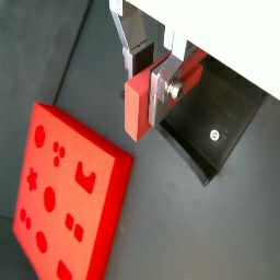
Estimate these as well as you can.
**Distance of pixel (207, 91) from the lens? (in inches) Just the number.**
8.5

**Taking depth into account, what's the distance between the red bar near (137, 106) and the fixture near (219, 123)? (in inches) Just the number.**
5.2

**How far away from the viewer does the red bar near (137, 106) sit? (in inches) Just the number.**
4.8

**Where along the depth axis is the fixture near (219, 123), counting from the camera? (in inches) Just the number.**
8.2

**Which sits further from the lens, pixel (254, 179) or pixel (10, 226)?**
pixel (10, 226)

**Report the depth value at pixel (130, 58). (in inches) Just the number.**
5.0

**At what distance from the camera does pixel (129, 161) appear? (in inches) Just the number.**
10.7

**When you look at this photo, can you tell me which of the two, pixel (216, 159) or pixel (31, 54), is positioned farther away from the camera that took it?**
pixel (31, 54)

